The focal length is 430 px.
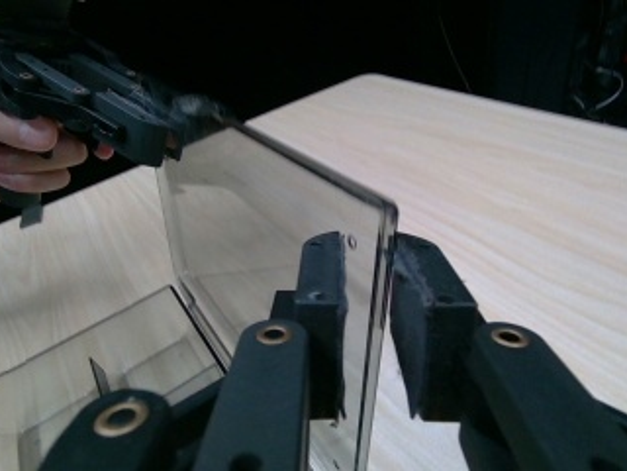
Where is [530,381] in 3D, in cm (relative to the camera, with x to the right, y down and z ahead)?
(2.9, 2.0, 5.7)

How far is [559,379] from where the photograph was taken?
0.057 m

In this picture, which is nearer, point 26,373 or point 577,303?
point 26,373

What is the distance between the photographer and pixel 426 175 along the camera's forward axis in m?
0.407

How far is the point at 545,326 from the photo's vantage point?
248 millimetres

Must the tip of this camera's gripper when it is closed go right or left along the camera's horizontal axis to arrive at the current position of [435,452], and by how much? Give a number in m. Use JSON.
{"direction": "right", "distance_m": 0.048}

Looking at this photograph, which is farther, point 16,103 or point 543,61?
point 543,61

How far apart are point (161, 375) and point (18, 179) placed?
0.149 m

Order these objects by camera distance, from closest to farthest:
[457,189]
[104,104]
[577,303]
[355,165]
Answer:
1. [104,104]
2. [577,303]
3. [457,189]
4. [355,165]

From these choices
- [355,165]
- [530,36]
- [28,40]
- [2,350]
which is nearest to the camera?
[28,40]

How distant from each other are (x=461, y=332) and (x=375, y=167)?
37.9cm

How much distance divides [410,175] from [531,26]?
1.151 m

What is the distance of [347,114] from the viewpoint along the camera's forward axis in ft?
1.845

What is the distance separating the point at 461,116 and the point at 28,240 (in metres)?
0.492

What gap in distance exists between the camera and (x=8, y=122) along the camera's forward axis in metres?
0.220

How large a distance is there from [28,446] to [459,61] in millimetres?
1511

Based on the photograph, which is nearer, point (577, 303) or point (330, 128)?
point (577, 303)

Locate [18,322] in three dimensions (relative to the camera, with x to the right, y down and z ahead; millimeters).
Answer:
(-231, 69, 338)

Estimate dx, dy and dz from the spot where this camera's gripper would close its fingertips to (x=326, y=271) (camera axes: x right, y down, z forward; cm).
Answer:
(-0.9, 0.0, -3.1)

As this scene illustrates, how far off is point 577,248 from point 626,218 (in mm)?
54

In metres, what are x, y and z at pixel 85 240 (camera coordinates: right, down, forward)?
(-0.223, 0.005, 0.422)

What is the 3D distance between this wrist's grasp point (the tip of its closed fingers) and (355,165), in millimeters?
347

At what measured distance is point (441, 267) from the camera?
0.082 m

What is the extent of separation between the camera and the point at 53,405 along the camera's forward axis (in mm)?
250

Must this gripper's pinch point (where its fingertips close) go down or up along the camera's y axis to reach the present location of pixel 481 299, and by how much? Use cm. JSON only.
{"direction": "down", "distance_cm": 3.5}

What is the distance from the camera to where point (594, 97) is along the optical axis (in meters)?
1.515

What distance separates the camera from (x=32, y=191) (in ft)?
0.896
